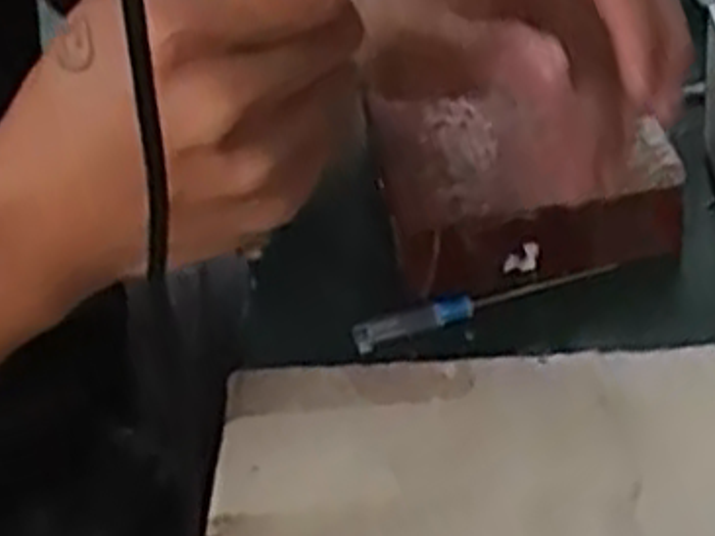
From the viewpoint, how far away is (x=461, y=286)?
23.77 inches

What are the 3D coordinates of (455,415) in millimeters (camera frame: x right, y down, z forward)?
(39, 59, 545)

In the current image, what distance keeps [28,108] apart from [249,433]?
0.18m

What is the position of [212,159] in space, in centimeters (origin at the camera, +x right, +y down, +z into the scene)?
(-4.2, -3.1, 41.0)

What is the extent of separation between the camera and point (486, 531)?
0.49m

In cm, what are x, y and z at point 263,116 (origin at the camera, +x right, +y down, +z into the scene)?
(-2.7, -4.4, 41.0)

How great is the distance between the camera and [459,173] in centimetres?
60.2

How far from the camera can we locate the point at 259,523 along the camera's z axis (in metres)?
0.52

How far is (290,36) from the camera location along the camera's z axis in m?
0.41

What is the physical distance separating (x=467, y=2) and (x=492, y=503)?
0.608ft

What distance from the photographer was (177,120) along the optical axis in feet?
1.31

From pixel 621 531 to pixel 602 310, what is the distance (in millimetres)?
126

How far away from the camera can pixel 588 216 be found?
599 mm

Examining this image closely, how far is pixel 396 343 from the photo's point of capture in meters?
0.58

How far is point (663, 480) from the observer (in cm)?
51.3

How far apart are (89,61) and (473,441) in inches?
8.41
